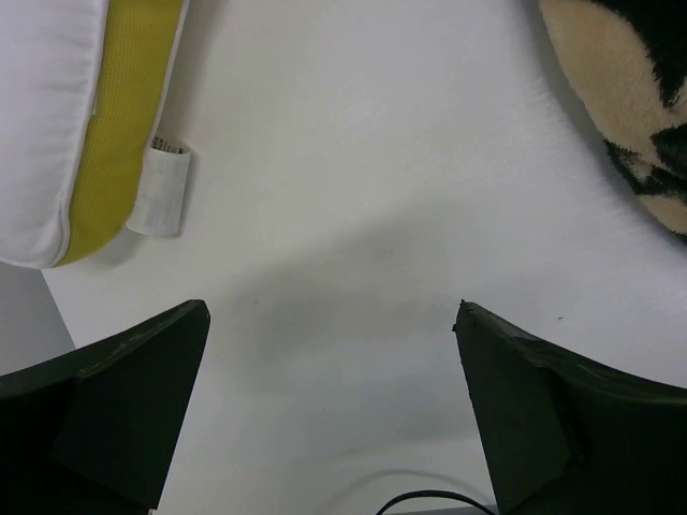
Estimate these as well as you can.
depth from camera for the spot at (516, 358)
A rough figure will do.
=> 10 centimetres
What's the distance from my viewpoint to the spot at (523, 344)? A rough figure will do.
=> 10 centimetres
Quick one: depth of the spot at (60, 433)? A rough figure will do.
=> 8 centimetres
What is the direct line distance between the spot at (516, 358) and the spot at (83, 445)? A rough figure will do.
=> 9 centimetres
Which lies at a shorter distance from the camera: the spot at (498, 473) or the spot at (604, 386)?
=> The spot at (604, 386)
